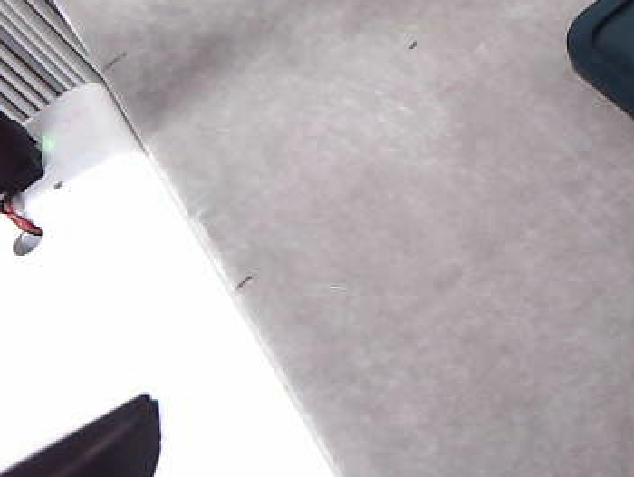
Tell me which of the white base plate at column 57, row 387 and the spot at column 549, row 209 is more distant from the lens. white base plate at column 57, row 387
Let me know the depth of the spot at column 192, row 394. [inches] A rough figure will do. 15
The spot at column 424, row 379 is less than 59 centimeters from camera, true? yes
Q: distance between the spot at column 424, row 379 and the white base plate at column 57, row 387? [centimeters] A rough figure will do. 19
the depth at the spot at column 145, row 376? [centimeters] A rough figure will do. 40
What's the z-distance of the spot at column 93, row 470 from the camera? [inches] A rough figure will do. 4
